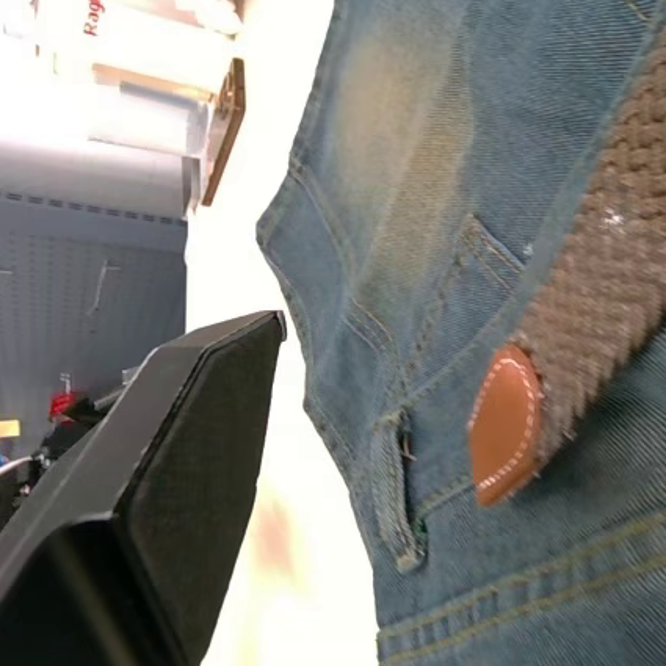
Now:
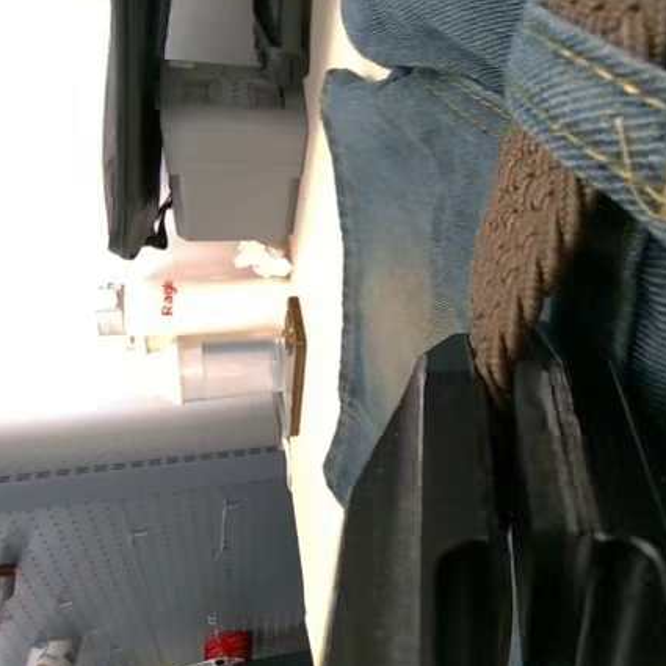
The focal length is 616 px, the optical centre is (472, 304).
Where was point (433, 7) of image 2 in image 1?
out of view
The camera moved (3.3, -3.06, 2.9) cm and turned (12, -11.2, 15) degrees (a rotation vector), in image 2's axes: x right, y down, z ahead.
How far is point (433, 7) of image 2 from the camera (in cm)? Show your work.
In image 1: out of view, so can't triangulate
Depth ~ 11.4 cm
